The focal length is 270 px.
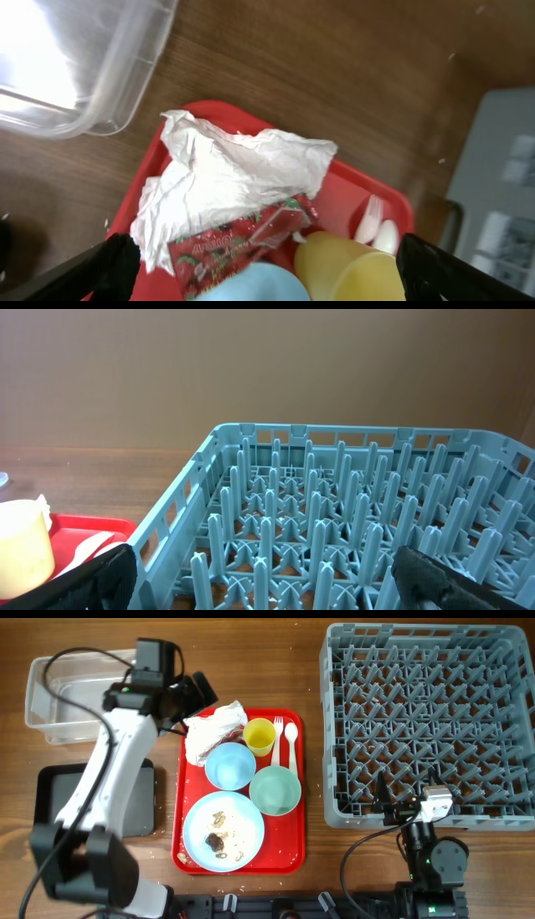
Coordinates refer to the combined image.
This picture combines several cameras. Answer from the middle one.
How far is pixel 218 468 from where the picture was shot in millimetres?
476

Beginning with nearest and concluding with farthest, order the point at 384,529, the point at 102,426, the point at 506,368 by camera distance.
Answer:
the point at 384,529, the point at 506,368, the point at 102,426

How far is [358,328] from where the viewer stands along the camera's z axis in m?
0.52

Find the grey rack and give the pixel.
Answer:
(351, 502)

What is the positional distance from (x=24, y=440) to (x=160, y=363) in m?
0.42

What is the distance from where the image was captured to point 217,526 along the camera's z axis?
276mm

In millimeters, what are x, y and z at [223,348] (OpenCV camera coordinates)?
(-84, -226, 550)

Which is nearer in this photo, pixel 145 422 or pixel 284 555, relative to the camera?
pixel 284 555

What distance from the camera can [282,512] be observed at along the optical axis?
1.338ft

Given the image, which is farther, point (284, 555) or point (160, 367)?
point (160, 367)

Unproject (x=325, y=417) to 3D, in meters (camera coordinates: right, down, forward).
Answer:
(0.135, -0.090, 0.601)

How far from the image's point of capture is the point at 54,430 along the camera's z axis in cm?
65.0

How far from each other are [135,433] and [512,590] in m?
0.70

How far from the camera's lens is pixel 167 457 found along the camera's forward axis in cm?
61.0

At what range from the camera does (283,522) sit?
1.238 ft

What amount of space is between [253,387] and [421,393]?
35.3 cm

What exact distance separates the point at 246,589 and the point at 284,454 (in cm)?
26.4

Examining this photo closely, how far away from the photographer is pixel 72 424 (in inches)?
25.24
